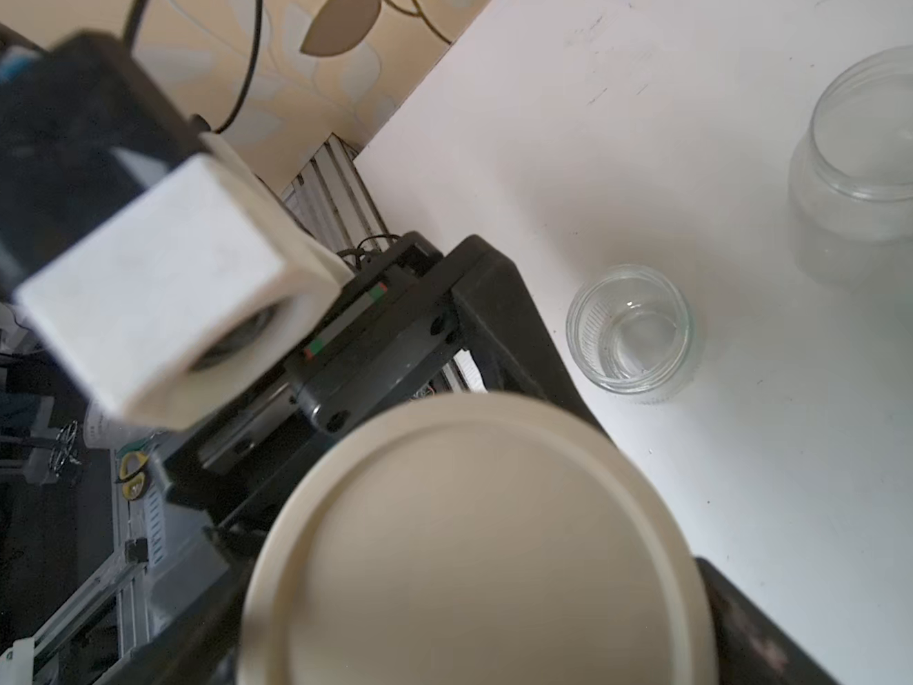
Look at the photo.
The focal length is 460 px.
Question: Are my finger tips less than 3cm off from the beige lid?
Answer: Yep.

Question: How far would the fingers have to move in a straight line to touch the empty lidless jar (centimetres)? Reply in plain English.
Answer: The separation between the fingertips and the empty lidless jar measures 24.2cm.

